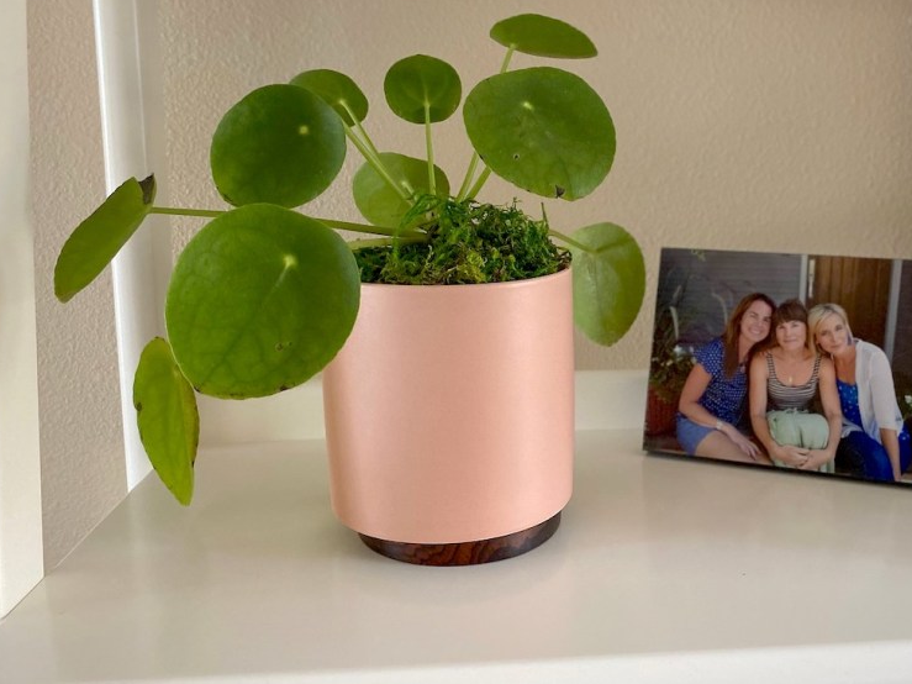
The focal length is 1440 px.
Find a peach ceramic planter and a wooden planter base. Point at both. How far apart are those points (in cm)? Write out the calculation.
Peach ceramic planter: at (454, 420), depth ≈ 70.5 cm
Wooden planter base: at (467, 547), depth ≈ 73.2 cm
Gap across the image ≈ 6.7 cm
Depth gap = 73.2 - 70.5 = 2.7 cm
Total distance = sqrt(gap across the image^2 + depth gap^2) = sqrt(6.7^2 + 2.7^2) = 7.2 cm
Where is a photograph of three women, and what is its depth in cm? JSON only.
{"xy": [806, 362], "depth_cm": 86.5}
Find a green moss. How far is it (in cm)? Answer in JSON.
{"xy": [467, 248], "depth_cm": 71.0}
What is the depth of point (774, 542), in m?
0.76
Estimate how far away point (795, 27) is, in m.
1.01
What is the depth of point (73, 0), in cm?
94.4
